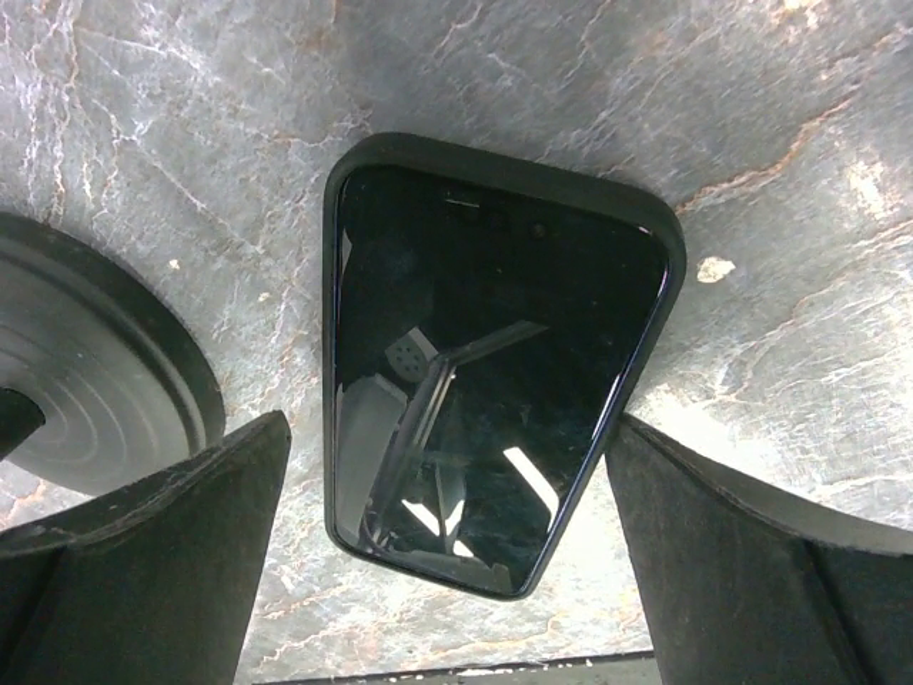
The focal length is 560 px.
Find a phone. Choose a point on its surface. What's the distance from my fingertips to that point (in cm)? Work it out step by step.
Where the fingertips would meet: at (446, 421), depth ≈ 14.9 cm
Phone: at (502, 288), depth ≈ 12.1 cm
Forward = object depth - fingertip depth = 12.1 - 14.9 = -2.8 cm
Right of the fingertips ≈ 1.2 cm
Down from the fingertips ≈ -3.3 cm
Distance = √(forward² + right² + down²) = √((-2.8)² + 1.2² + (-3.3)²) = 4.5 cm
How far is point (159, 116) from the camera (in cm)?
12.6
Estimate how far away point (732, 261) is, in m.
0.116
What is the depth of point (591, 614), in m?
0.212
